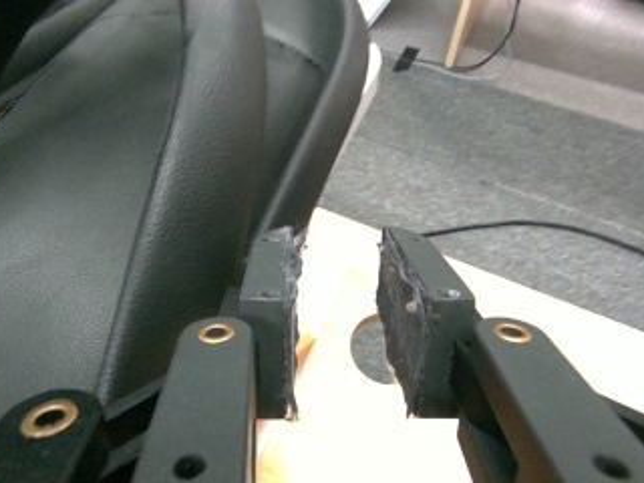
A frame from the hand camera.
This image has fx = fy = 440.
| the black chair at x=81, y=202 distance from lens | 0.152 metres |
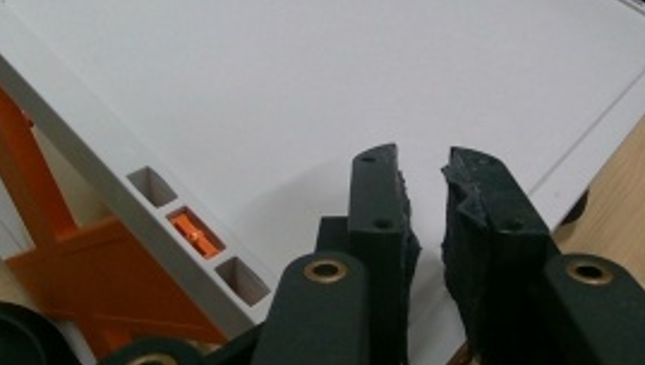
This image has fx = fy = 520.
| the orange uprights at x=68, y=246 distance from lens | 0.153 metres |
